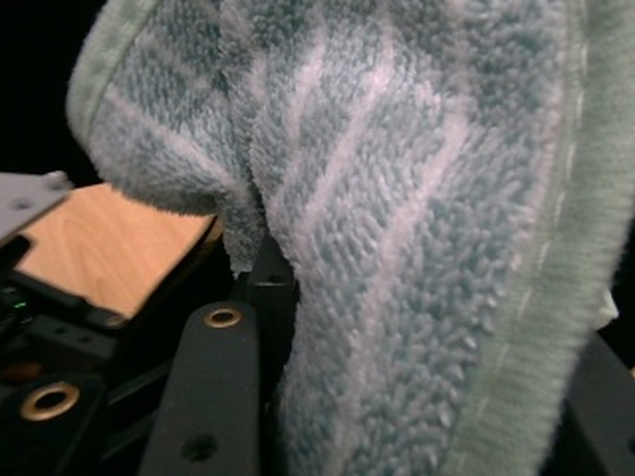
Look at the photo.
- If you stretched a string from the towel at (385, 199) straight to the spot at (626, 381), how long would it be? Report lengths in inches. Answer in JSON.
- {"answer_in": 1.8}
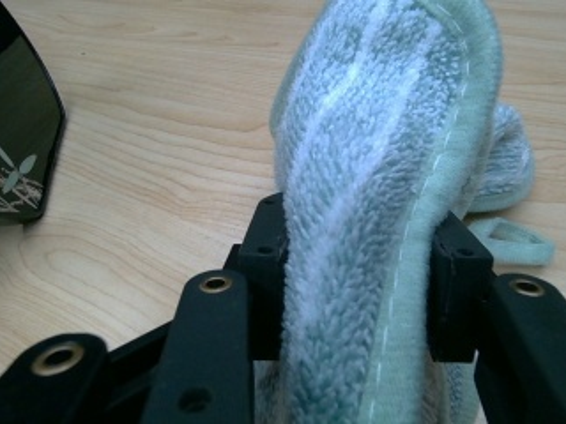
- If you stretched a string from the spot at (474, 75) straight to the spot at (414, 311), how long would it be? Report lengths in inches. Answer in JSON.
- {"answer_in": 2.1}
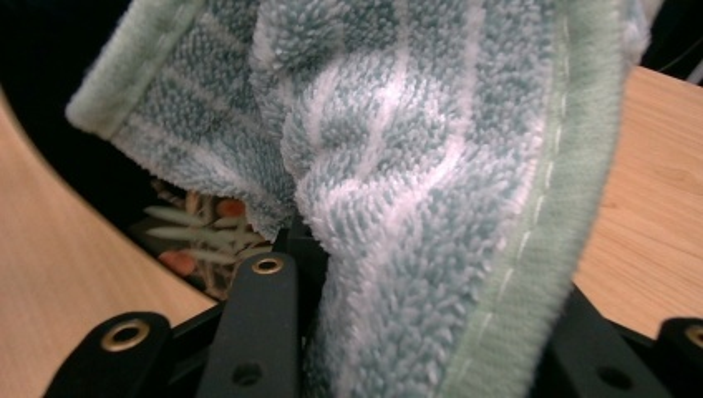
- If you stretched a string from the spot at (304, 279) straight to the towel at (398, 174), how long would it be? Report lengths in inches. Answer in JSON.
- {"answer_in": 1.5}
